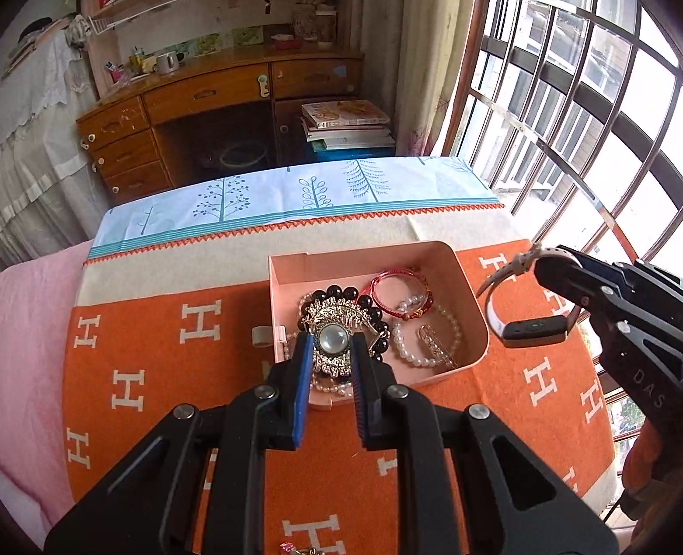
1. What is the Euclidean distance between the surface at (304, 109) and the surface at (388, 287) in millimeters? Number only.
743
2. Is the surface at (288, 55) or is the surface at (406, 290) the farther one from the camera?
surface at (288, 55)
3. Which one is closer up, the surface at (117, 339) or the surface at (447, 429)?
surface at (447, 429)
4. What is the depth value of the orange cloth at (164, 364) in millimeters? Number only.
215
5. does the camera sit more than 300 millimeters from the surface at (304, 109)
yep
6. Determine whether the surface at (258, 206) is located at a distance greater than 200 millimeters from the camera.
yep
